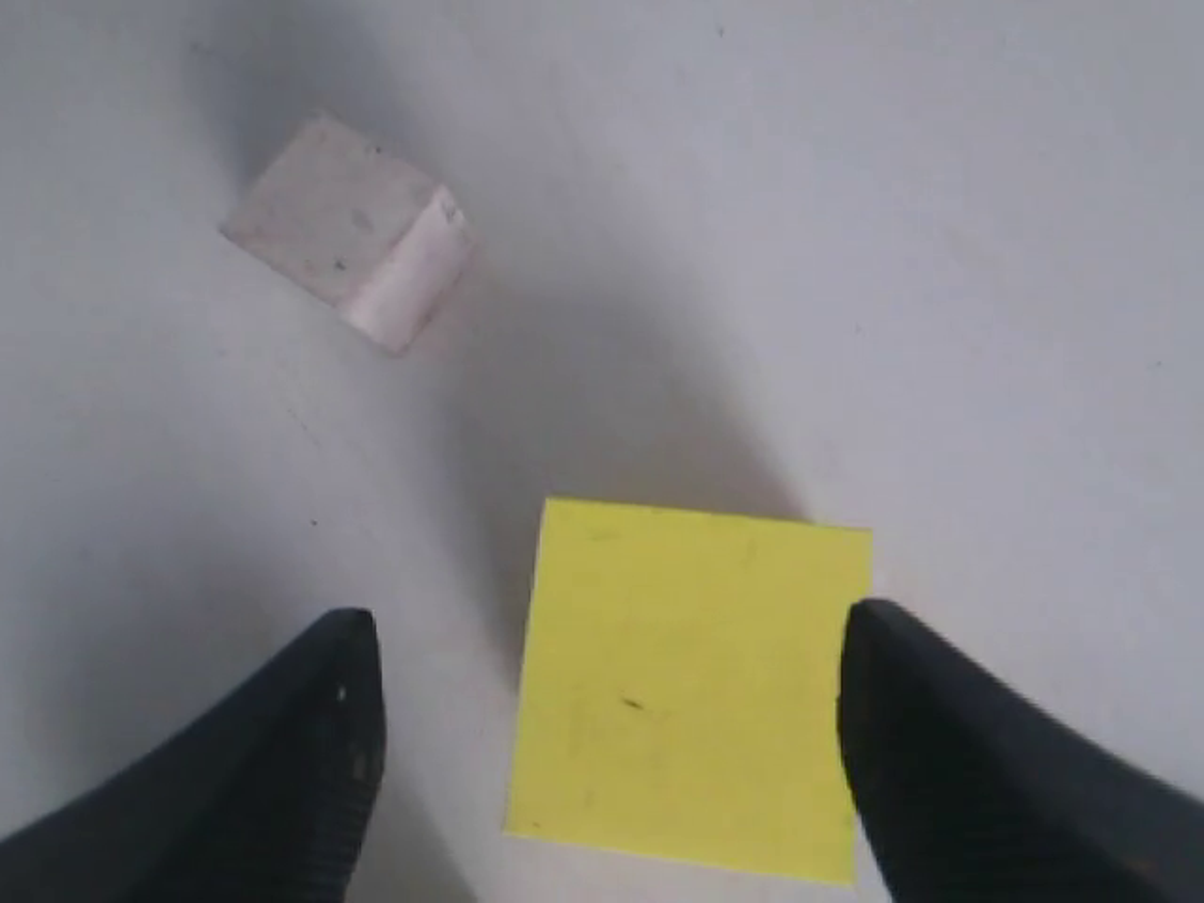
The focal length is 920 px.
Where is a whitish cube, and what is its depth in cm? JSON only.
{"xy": [348, 228], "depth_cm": 22.3}
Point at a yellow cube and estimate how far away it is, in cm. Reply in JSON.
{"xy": [689, 685], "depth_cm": 16.7}
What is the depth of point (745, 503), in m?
0.237
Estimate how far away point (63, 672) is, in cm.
24.7
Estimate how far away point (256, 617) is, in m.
0.245
